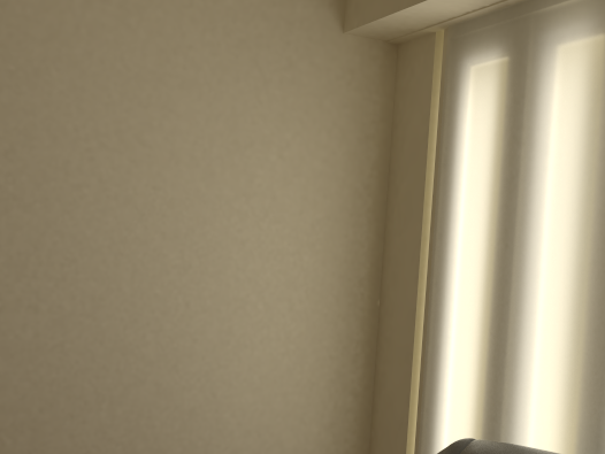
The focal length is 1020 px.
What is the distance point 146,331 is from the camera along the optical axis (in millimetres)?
4486

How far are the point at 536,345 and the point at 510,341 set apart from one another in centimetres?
17

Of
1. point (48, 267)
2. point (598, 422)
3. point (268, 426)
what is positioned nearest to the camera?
point (598, 422)

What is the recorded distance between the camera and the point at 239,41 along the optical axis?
4.69m

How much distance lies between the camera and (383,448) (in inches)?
190

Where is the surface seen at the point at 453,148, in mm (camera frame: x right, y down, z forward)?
(660, -340, 4462)

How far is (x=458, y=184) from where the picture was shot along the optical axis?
4402mm

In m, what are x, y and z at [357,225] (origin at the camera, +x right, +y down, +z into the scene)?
(0.26, 0.00, 4.93)

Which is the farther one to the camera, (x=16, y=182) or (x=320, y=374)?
(x=320, y=374)

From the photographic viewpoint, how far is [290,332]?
4.78 meters

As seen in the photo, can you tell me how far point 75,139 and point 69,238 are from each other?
0.42m

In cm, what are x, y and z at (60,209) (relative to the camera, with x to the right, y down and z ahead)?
(-102, -7, 434)

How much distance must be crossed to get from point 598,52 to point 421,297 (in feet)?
4.85

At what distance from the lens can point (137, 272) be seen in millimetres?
4473

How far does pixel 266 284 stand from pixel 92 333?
83cm

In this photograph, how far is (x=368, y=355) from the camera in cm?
495

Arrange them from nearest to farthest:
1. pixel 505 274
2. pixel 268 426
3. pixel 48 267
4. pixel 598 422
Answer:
pixel 598 422 → pixel 505 274 → pixel 48 267 → pixel 268 426

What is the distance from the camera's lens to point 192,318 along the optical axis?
4576 mm

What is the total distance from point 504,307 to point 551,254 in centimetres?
34

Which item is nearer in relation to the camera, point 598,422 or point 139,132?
point 598,422

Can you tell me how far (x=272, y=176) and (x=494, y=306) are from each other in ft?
4.11

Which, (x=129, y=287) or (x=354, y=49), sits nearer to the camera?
(x=129, y=287)

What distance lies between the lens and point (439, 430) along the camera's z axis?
4364 millimetres
